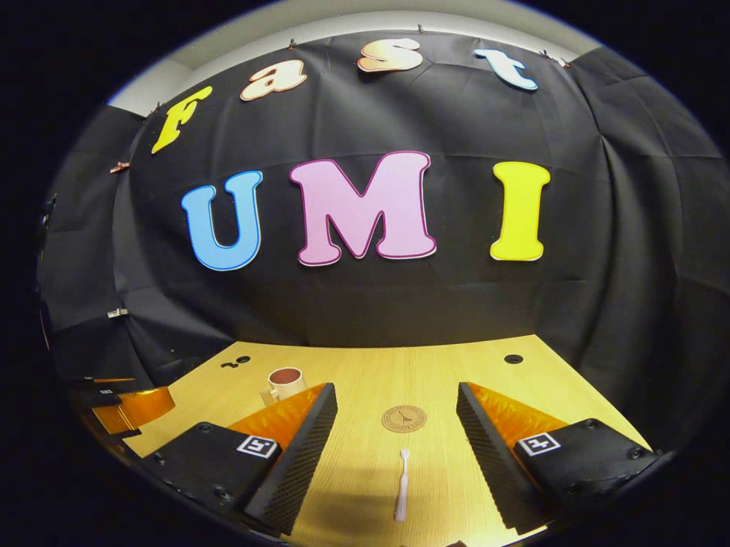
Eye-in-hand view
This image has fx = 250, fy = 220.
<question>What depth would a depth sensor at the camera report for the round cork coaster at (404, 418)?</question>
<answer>39.5 cm</answer>
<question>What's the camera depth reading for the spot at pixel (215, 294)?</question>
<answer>74.8 cm</answer>
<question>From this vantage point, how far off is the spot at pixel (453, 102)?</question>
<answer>49.0 cm</answer>
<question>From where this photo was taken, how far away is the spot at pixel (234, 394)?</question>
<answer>48.3 cm</answer>
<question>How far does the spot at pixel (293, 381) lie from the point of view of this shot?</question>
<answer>42.2 cm</answer>
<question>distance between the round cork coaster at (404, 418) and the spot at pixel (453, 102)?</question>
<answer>87.8 cm</answer>
